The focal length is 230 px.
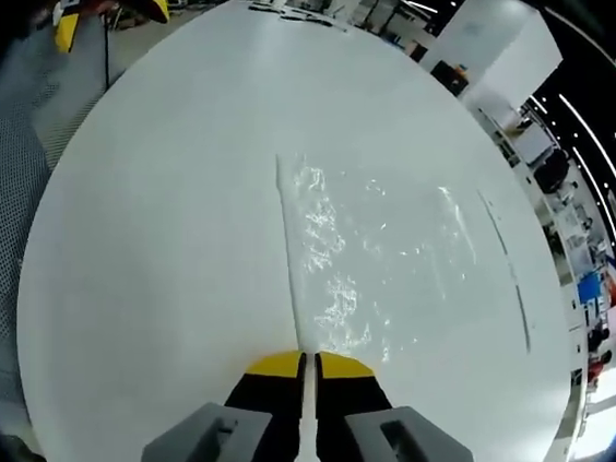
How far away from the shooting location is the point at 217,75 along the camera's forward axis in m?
0.229

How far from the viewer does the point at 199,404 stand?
3.37 inches

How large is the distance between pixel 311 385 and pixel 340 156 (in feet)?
0.633

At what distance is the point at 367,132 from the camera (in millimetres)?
260

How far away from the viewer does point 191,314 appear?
0.358 feet

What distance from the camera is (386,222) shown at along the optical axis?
0.631ft

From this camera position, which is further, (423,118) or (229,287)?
(423,118)

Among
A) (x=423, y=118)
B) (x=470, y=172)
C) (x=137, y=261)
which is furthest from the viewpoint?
(x=423, y=118)

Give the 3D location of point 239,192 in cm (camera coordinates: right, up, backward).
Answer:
(-4.8, 2.7, -15.7)

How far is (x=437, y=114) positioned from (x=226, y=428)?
65.2 centimetres

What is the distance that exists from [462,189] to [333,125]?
0.223 meters

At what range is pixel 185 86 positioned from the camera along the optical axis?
0.658 feet

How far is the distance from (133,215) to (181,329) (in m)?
0.081

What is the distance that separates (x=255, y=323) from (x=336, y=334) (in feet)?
0.166

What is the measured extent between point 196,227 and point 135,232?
42 mm

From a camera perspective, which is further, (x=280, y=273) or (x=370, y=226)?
(x=370, y=226)

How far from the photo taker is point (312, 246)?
0.156 metres

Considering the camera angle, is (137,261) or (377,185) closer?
(137,261)

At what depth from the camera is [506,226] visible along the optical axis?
1.050ft

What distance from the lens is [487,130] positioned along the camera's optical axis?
1835 millimetres

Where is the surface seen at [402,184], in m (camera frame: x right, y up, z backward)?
(0.102, 0.052, -0.232)

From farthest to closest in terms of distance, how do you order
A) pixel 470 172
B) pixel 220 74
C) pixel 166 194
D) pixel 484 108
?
pixel 484 108
pixel 470 172
pixel 220 74
pixel 166 194

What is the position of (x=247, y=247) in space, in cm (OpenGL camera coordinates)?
(-3.8, -1.0, -14.0)
